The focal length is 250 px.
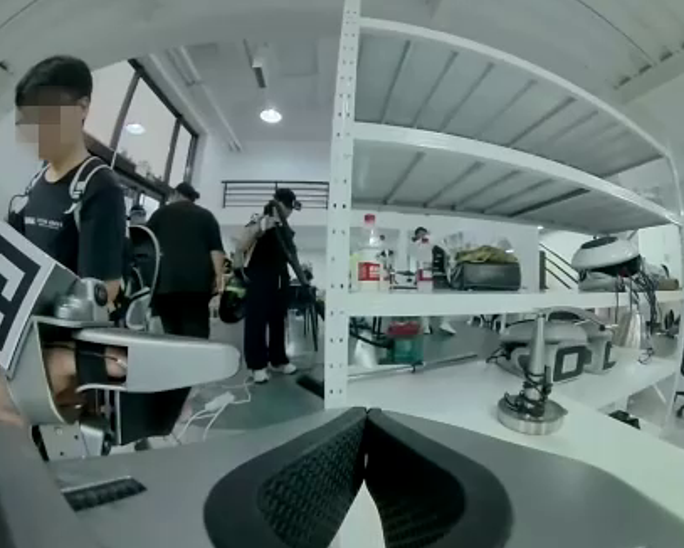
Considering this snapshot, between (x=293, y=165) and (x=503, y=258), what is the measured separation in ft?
19.732

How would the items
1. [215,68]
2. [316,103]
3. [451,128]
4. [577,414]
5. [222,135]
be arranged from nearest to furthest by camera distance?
[577,414]
[451,128]
[215,68]
[316,103]
[222,135]

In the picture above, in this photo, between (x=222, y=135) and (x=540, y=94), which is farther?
(x=222, y=135)

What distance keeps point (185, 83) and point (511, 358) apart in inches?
248.82

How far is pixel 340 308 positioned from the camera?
0.545 meters

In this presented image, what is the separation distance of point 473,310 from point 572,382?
0.756 meters

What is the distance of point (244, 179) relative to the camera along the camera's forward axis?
608.0cm

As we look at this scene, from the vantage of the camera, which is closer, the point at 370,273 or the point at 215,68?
the point at 370,273

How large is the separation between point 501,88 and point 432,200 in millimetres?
564

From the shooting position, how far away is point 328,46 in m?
3.302

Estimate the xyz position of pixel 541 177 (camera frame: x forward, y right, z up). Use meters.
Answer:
(0.696, 0.686, 0.344)

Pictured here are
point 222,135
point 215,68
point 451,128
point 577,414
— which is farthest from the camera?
point 222,135

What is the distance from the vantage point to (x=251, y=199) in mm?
6077

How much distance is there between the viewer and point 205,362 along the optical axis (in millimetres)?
152

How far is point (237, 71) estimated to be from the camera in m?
3.820

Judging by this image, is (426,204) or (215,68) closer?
(426,204)

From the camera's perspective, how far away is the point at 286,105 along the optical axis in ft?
15.942

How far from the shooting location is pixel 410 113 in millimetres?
1037

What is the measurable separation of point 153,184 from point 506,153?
5.521 m

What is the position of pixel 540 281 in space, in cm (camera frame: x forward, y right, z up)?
(316.2, 297.8, -10.4)

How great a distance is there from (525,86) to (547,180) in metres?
0.402

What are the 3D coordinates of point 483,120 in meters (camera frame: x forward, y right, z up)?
(0.995, 0.656, 0.744)

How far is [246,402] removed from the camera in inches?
57.35
